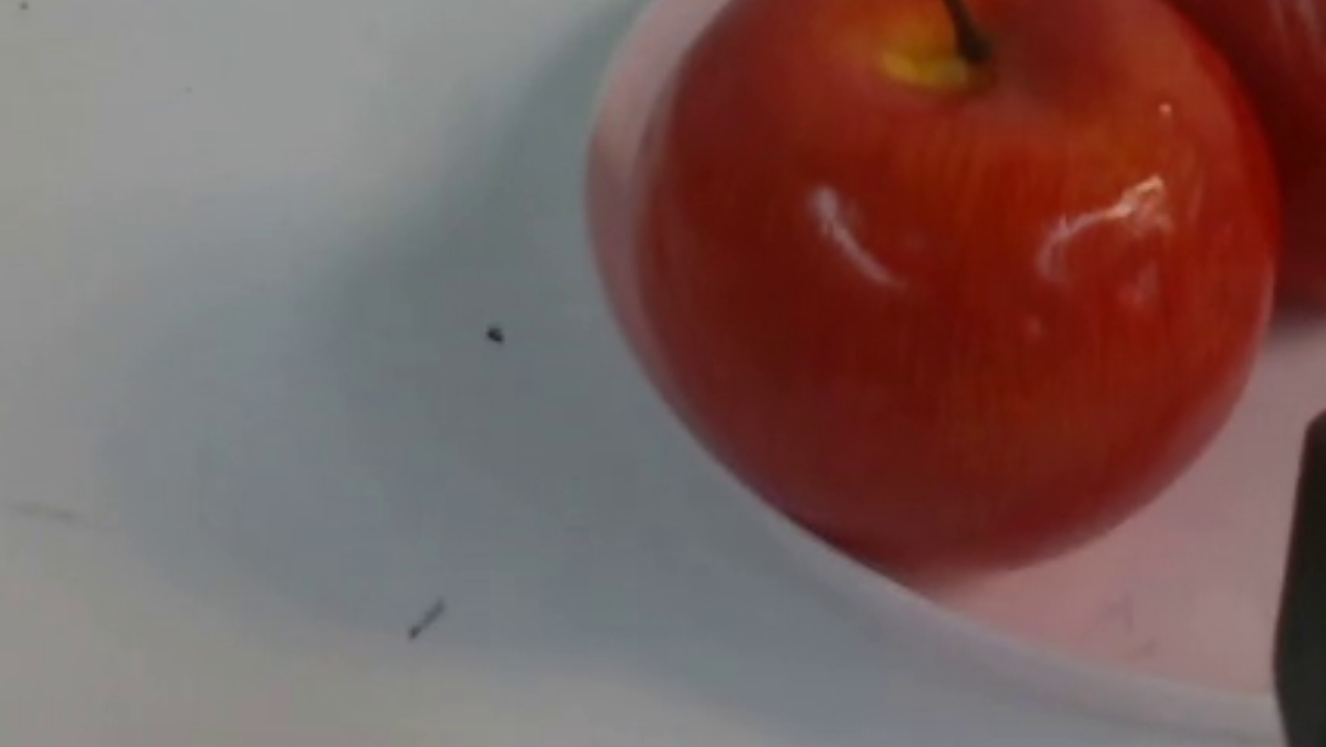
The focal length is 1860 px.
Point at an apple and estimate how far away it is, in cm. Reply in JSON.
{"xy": [961, 215], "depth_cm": 20.1}
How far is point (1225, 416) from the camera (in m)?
0.22
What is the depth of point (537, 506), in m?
0.26
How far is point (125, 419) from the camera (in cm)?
27.4
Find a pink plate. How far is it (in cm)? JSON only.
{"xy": [1147, 624], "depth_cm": 24.3}
